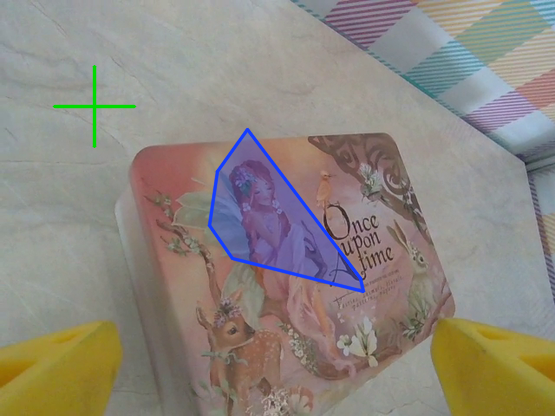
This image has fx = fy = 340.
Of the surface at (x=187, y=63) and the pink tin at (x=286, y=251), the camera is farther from the surface at (x=187, y=63).
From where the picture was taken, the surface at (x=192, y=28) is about 340 millimeters away.
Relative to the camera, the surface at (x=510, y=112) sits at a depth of 632 millimeters.
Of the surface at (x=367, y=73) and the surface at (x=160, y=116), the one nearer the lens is the surface at (x=160, y=116).
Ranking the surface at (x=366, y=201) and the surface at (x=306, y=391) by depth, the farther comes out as the surface at (x=366, y=201).
